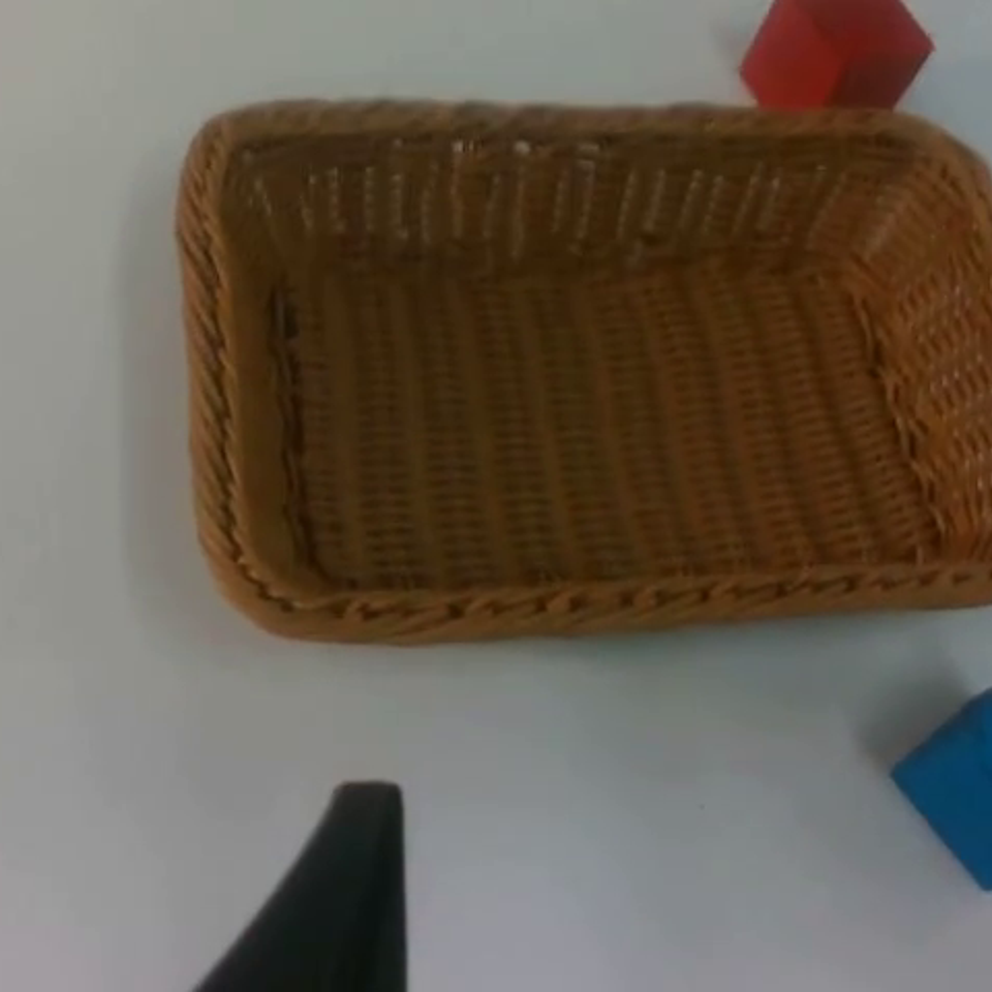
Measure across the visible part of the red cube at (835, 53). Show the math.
Actual size ~ 7.3 cm
Edge pixels: (747, 53), (928, 53)
Size in pixels = 928 - 747 = 181 px
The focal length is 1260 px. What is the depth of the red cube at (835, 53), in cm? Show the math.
Distance = focal length * actual size / size in pixels = 1260 * 7.3 / 181 = 50.8 cm
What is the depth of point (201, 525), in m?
0.354
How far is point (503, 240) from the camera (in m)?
0.469
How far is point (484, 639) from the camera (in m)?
0.357
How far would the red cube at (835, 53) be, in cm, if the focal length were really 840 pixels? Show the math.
Distance = focal length * actual size / size in pixels = 840 * 7.3 / 181 = 33.9 cm
